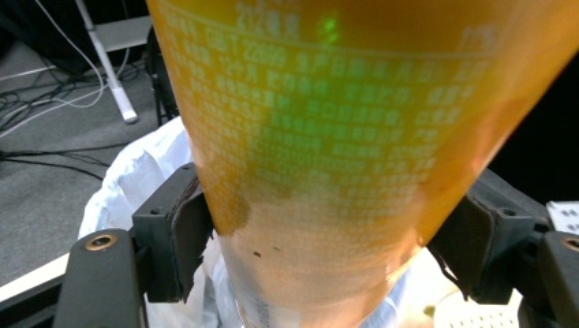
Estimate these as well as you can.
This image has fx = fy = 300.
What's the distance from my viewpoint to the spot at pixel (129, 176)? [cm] 24.3 centimetres
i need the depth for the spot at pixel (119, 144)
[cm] 156.3 centimetres
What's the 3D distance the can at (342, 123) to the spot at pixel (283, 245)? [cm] 3.3 centimetres
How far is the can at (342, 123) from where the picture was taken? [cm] 4.0 centimetres
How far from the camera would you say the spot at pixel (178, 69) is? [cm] 4.6 centimetres
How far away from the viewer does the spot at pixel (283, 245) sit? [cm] 6.2 centimetres
